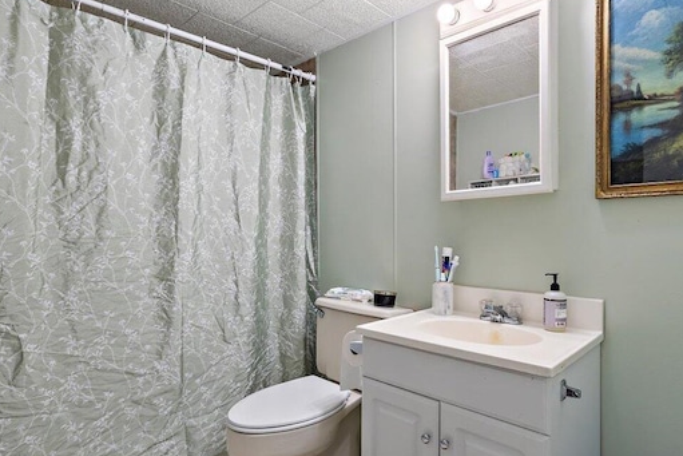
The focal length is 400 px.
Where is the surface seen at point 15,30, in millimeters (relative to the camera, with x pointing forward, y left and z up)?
(1444, 1099, 671)

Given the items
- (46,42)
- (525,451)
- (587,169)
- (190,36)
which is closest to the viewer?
(525,451)

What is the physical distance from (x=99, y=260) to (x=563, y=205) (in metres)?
1.72

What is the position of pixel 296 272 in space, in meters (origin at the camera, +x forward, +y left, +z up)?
(2.15, 0.24, -0.24)

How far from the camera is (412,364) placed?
1176mm

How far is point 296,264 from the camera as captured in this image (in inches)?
84.7

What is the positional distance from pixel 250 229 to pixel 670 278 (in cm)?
168

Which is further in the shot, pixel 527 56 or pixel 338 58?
pixel 338 58

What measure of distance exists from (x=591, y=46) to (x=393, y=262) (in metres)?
1.13

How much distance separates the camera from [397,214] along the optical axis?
184cm

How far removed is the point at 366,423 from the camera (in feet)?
4.25

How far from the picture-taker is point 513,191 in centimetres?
137

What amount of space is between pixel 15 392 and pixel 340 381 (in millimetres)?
1145

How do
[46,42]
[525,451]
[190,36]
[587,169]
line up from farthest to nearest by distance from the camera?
[190,36]
[46,42]
[587,169]
[525,451]

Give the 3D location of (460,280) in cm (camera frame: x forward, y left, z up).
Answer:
(161, -50, -22)

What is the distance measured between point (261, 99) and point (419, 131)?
84 cm

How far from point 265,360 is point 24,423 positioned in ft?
3.03

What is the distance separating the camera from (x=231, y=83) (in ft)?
6.44

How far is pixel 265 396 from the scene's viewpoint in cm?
164

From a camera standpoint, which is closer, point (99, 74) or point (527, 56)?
point (527, 56)

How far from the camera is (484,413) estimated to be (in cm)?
101

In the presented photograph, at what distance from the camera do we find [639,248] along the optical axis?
1.16 m

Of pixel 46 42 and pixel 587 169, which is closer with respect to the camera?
pixel 587 169
